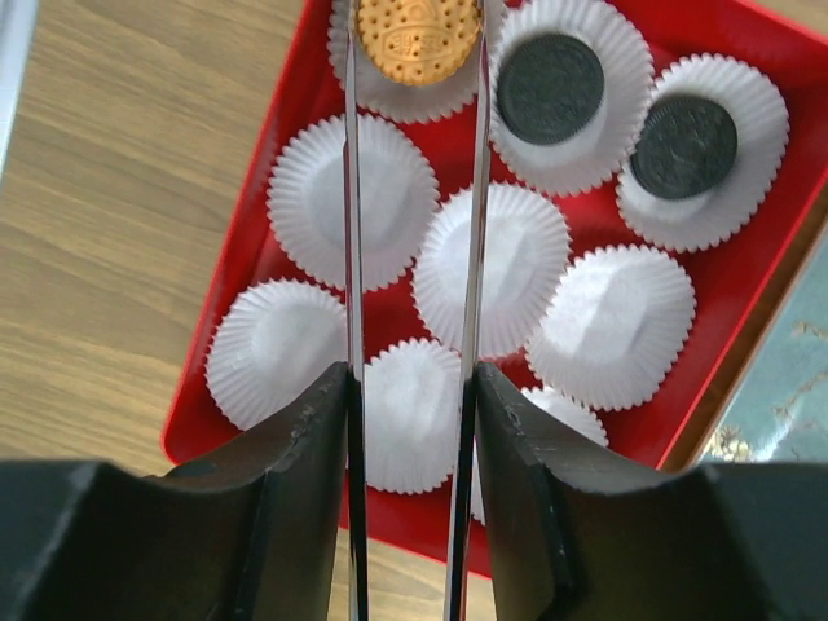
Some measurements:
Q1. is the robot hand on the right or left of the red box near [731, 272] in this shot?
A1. left

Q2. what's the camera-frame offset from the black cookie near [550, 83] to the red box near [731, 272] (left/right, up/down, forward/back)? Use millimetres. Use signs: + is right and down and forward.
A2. 75, 83, -7

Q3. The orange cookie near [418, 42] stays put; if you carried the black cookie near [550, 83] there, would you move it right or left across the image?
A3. left

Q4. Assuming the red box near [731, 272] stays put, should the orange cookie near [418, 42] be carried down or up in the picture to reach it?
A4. down

